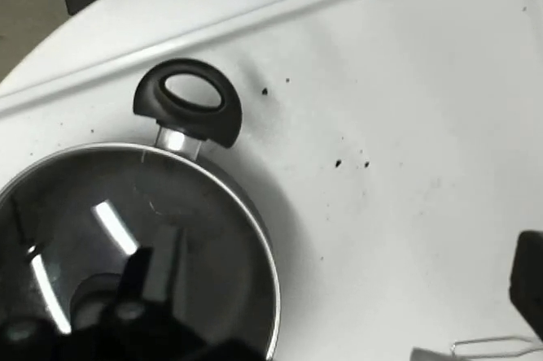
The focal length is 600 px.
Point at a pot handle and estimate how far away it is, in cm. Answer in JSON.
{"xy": [210, 123], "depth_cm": 43.6}
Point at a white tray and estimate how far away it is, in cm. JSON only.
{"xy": [416, 65], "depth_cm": 51.7}
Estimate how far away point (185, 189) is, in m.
0.547
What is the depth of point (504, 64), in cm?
51.0
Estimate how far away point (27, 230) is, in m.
0.553
